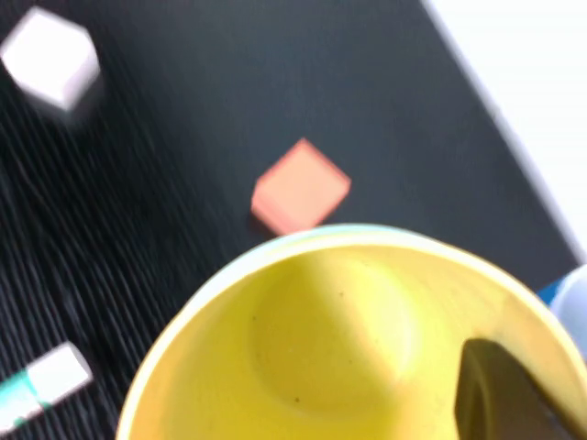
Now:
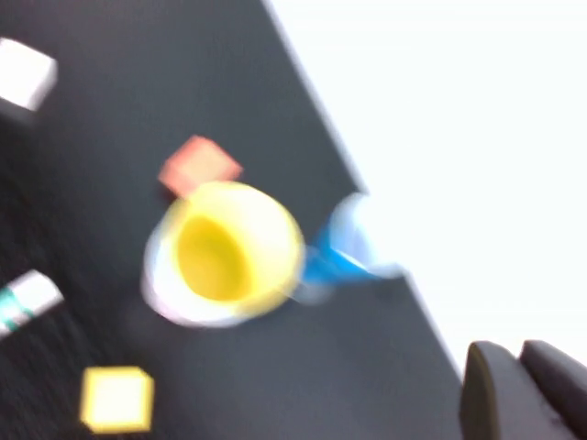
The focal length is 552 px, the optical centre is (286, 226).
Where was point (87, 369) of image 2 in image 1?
out of view
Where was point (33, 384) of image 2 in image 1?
out of view
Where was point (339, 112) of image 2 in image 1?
[533, 95]
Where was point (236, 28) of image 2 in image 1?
out of view
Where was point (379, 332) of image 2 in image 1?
out of view
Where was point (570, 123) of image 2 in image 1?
out of view
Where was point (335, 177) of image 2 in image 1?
[522, 195]
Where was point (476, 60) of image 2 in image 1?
out of view
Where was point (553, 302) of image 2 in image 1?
out of view
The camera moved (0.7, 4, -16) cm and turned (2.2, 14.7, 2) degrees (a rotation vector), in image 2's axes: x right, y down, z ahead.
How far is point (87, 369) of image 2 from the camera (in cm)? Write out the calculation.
Same point in image 1: out of view, so can't triangulate
Estimated depth ≈ 41.5 cm
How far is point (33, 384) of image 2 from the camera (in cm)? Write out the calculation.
Same point in image 1: out of view, so can't triangulate
Estimated depth ≈ 39.8 cm
